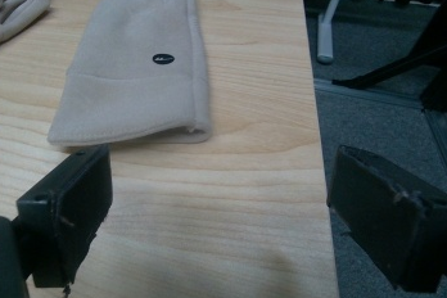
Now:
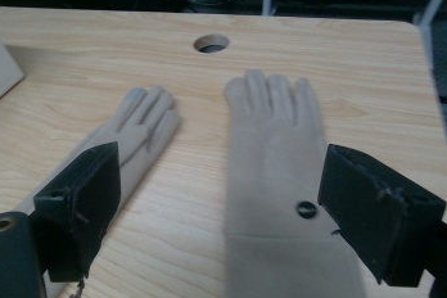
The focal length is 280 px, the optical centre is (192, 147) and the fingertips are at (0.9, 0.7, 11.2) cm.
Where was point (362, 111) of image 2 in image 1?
[239, 7]
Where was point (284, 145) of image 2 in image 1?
[152, 17]
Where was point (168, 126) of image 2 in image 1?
[33, 6]
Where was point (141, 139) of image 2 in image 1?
out of view
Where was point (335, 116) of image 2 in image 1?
[213, 10]
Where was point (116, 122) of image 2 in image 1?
out of view
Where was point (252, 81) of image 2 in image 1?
out of view
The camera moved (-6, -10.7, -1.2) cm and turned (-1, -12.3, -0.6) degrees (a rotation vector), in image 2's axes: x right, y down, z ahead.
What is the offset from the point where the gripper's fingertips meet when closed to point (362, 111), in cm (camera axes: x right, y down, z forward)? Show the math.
Same point in image 1: (239, 7)
Lens distortion: small
Corrected for the turn = (239, 7) rotated by (1, 12.3, 0.6) degrees = (307, -7)
Disparity in y = -7 − 111 = -118 px
Pixels from centre = -7 − 147 = -154 px
Depth = (focal length × move down − pixels from centre × move ahead) ÷ disparity = (280 × (-10.7) − (-154) × (-1.2)) ÷ (-118) = (-2996 − 184.8) ÷ (-118) = -3180.8 ÷ (-118) = 27.0 cm
Right of the camera ≈ 16.6 cm
Down from the camera ≈ -3.5 cm
From the fingertips = (right, down, depth) − fingertips = (16.6, -3.5, 27.0) − (0.9, 0.7, 11.2) = (15.7, -4.2, 15.8) cm
If I closed now, would that point be between the fingertips? no
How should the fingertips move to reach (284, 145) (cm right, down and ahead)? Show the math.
Same point in image 1: (152, 17)
Lens distortion: small
Corrected for the turn = (152, 17) rotated by (1, 12.3, 0.6) degrees = (214, 12)
Disparity in y = 12 − 145 = -133 px
Pixels from centre = 12 − 147 = -135 px
Depth = (focal length × move down − pixels from centre × move ahead) ÷ disparity = (280 × (-10.7) − (-135) × (-1.2)) ÷ (-133) = (-2996 − 162) ÷ (-133) = -3158 ÷ (-133) = 23.7 cm
Right of the camera = (x − centre x) × depth ÷ focal length = (284 − 192) × 23.7 ÷ 280 = 7.8 cm
Down from the camera = (y − centre y) × depth ÷ focal length = (145 − 147) × 23.7 ÷ 280 = -0.2 cm
From the fingertips = (right, down, depth) − fingertips = (7.8, -0.2, 23.7) − (0.9, 0.7, 11.2) = (6.9, -0.9, 12.5) cm
If I closed now, would that point be between the fingertips? no
